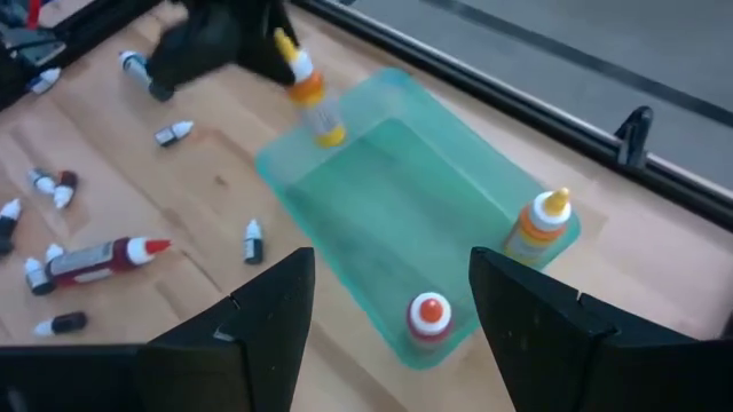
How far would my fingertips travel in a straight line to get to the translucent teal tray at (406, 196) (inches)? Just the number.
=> 11.9
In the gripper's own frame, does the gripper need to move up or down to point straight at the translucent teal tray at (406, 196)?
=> down
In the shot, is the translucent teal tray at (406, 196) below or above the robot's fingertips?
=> above
